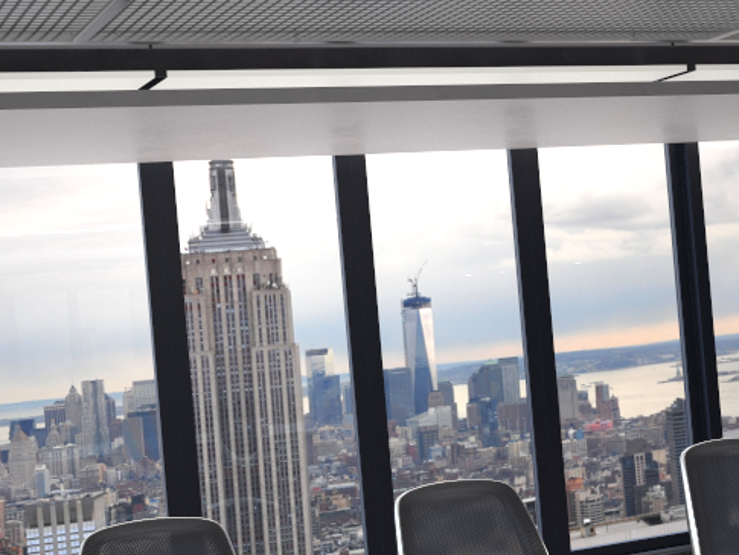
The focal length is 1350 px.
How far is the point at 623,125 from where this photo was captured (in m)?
7.29

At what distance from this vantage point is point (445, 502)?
12.8 ft

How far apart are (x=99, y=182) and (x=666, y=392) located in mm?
3802

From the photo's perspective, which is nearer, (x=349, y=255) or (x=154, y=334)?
(x=154, y=334)

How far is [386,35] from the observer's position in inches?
122

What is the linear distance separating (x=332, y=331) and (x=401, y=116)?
1.84 metres

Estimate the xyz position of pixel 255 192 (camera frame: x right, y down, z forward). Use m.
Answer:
(-0.64, -0.47, 7.47)

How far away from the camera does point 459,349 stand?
7968mm

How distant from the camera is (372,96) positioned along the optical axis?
563cm

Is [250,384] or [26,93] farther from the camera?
[250,384]

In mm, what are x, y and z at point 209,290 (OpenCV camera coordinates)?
(-874, 71, 7327)

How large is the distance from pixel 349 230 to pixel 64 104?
2.84 meters

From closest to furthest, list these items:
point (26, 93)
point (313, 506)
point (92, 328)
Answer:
point (26, 93) → point (92, 328) → point (313, 506)

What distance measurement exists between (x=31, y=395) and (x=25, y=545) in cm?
77

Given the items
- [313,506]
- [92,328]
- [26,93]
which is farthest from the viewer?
[313,506]

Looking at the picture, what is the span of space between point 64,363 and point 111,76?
10.5 feet

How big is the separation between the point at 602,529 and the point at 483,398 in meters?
1.16

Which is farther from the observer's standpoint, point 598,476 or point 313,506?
point 598,476

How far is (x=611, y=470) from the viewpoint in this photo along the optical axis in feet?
27.5

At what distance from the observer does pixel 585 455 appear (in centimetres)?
830

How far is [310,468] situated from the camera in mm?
7522

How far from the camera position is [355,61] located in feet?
14.5

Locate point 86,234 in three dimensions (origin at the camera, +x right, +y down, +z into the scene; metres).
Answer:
(-1.49, -0.23, 7.05)
